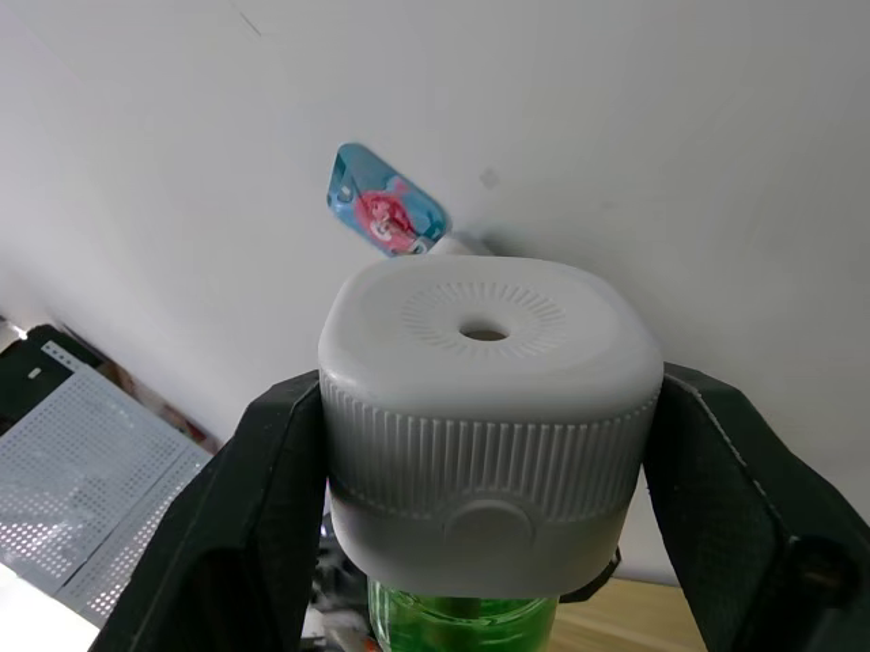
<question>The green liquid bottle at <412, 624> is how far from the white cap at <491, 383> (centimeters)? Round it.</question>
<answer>6</answer>
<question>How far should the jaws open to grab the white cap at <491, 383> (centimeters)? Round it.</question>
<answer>5</answer>
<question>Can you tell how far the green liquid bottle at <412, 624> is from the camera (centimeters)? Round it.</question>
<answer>10</answer>
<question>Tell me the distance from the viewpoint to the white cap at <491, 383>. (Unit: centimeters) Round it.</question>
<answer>7</answer>
